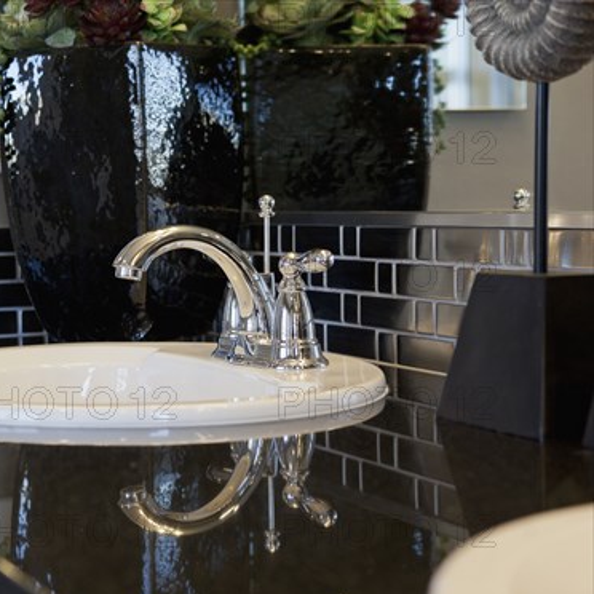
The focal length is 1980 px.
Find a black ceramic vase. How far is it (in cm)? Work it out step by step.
Position in the image: (120, 181)
Edge pixels: (110, 337), (133, 43)
Size in the image = sqrt((133 - 110)**2 + (337 - 43)**2) = 295 px
Real size ~ 32.3 cm
Distance = focal length * real size / size in the image = 1980 * 32.3 / 295 = 216.8 cm
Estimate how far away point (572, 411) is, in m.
1.584
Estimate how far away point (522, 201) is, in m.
1.858
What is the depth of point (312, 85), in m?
2.192
